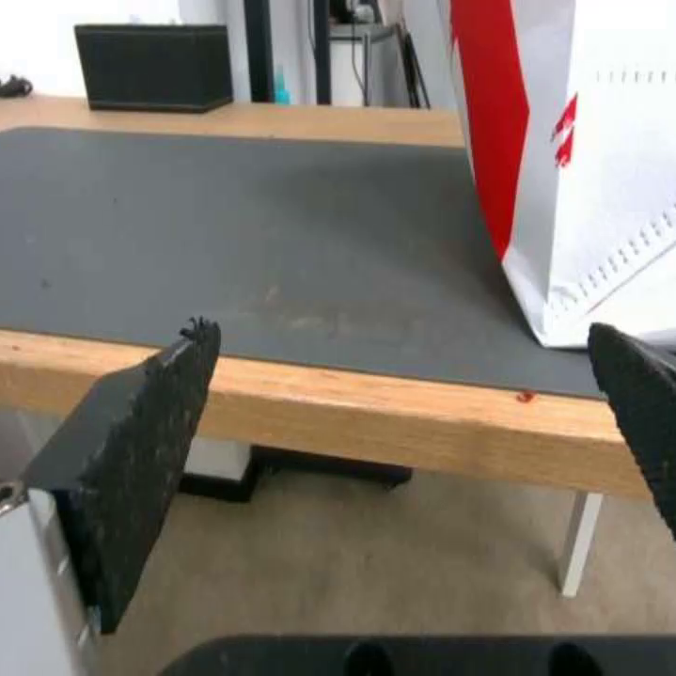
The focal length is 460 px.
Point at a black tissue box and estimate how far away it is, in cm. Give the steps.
Position in the image: (155, 68)
Edge pixels: (82, 68), (229, 68)
Size in the image = 229 - 82 = 147 px
Actual size ≈ 23.0 cm
Distance from the camera = focal length * actual size / size in the image = 460 * 23.0 / 147 = 72.0 cm
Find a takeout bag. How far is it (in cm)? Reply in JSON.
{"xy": [644, 136], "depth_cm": 22.1}
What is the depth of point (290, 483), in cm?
126.0
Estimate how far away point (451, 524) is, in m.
1.160
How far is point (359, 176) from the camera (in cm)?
46.7
